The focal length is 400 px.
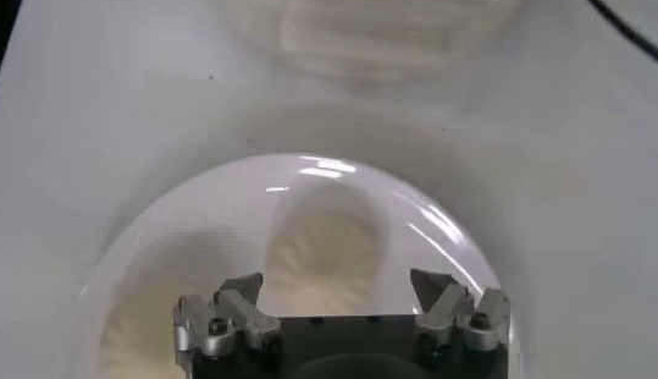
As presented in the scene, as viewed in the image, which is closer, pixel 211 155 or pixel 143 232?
pixel 143 232

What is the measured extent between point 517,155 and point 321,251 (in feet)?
0.581

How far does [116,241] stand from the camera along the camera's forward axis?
0.274 meters

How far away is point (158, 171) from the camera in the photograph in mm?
310

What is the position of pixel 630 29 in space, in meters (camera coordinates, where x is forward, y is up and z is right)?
(0.346, 0.137, 0.260)

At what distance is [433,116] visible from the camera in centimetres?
32.7

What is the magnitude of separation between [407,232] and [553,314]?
0.442ft

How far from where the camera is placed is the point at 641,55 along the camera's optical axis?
0.343 metres

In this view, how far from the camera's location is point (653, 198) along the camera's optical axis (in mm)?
326

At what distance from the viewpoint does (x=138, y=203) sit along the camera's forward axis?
1.003 feet

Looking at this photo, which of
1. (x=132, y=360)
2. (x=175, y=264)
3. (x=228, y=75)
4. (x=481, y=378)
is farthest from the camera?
(x=228, y=75)

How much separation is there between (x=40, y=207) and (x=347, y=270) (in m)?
0.237

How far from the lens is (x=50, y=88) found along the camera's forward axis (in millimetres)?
314

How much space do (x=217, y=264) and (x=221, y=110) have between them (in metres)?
0.120

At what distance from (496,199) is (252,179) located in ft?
0.628

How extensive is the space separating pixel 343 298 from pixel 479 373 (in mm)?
158

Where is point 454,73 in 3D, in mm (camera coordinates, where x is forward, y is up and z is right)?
(333, 95, 104)

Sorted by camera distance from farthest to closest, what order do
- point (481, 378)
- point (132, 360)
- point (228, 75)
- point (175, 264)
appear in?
point (228, 75), point (175, 264), point (132, 360), point (481, 378)

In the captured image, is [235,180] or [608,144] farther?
[608,144]

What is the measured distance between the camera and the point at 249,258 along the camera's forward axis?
0.971 ft

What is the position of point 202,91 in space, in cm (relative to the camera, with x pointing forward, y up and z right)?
(32.0, 7.8, -10.1)

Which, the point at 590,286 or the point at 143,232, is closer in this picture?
the point at 143,232

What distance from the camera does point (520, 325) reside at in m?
0.307
